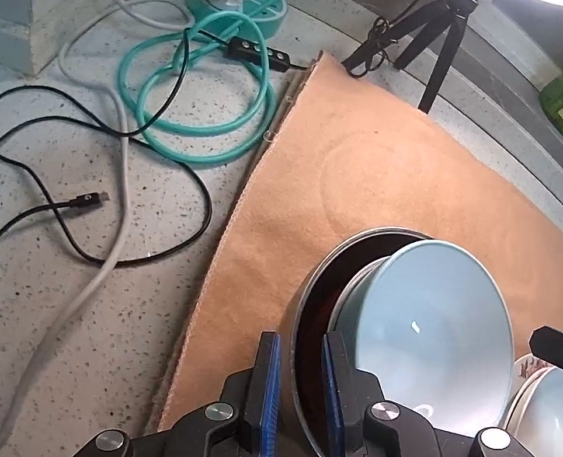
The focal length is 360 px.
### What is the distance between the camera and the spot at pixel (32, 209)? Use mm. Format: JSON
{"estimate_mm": 195}

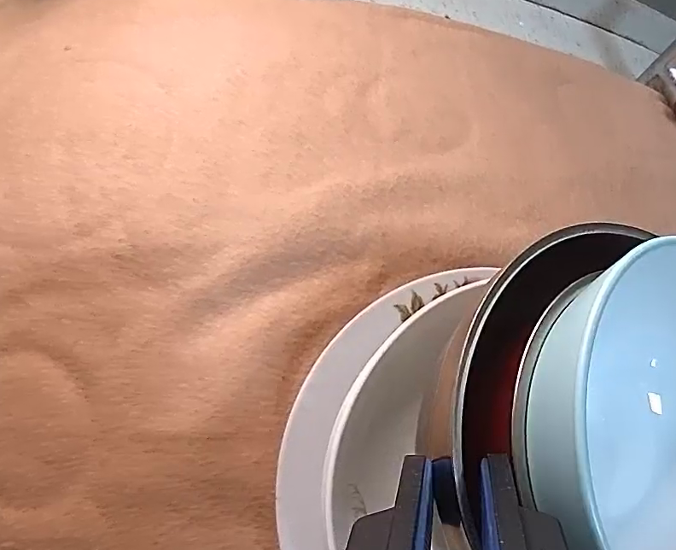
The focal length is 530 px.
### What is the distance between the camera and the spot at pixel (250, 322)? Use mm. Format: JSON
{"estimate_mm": 215}

